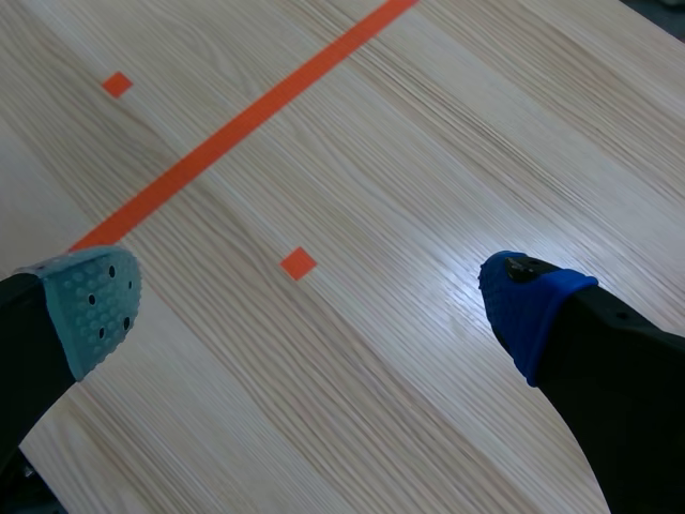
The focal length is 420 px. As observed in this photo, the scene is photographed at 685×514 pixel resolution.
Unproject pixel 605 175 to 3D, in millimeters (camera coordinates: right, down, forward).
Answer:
(209, -65, 338)

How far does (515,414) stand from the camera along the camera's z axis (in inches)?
11.12

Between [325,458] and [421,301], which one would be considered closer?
[325,458]

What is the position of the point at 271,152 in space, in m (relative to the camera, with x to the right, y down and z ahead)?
(-0.061, -0.081, 0.330)

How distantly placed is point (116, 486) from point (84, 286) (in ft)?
0.78

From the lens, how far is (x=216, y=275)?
11.83 inches

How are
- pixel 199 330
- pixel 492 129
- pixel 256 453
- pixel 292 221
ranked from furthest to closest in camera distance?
1. pixel 492 129
2. pixel 292 221
3. pixel 199 330
4. pixel 256 453

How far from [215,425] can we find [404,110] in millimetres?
277

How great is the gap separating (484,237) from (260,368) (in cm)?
18.9

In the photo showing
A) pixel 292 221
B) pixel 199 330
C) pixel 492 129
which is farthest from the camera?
pixel 492 129

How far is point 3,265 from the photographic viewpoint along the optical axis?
11.62 inches

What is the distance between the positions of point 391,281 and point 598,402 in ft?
0.75

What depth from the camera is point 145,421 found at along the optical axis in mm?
271

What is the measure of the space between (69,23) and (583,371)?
45.9cm

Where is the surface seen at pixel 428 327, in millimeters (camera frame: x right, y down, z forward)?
(56, 51, 297)

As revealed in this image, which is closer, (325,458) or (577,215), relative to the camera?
(325,458)

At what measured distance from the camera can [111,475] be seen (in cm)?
26.1

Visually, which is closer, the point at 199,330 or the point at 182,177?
the point at 199,330

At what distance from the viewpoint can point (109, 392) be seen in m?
0.28

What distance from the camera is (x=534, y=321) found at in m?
0.09

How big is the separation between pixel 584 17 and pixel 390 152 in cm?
23.9

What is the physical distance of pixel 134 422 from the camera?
0.27 meters

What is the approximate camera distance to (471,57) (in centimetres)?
36.6
